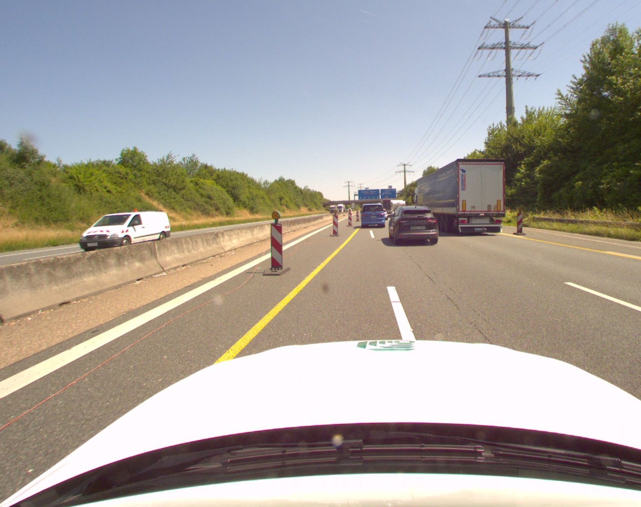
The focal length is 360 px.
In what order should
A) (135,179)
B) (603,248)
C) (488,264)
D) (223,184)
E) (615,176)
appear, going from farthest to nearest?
(223,184) > (135,179) > (615,176) > (603,248) > (488,264)

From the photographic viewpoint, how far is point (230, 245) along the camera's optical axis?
14750mm

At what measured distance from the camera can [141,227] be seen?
21172mm

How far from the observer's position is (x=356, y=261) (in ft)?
34.0

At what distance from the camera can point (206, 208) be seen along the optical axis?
63.5 m

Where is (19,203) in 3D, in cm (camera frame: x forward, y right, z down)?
(3350, -2391, -430)

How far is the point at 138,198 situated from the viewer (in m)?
48.6

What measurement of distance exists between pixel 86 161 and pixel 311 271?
158ft

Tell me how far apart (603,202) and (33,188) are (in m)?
45.3

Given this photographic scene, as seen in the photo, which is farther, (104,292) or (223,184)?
(223,184)

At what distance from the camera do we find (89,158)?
46.8 meters

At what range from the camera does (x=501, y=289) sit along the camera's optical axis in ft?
20.2

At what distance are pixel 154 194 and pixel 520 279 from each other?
56527 millimetres

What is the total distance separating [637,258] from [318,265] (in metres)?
8.76

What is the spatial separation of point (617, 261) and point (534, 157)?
29836mm

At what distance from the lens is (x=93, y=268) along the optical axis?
7.90 meters

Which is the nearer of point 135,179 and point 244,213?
point 135,179

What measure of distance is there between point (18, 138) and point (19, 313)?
39.9 meters

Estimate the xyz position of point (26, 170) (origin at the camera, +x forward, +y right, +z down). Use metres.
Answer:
(36.09, -25.52, -7.54)

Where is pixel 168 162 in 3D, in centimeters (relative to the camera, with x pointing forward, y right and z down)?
(6030, -2341, -1454)

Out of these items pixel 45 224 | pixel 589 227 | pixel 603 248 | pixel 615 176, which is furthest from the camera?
pixel 45 224

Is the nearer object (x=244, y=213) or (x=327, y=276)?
(x=327, y=276)

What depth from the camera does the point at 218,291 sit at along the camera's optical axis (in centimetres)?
729
